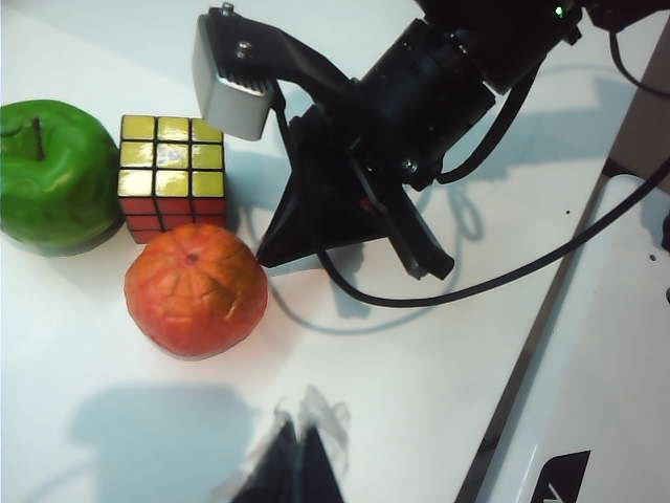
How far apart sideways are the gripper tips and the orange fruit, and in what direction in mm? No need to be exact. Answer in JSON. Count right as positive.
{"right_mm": -65}
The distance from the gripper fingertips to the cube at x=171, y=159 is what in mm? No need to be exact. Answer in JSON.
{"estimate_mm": 218}
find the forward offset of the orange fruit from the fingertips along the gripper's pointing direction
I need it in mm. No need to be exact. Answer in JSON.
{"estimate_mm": 134}
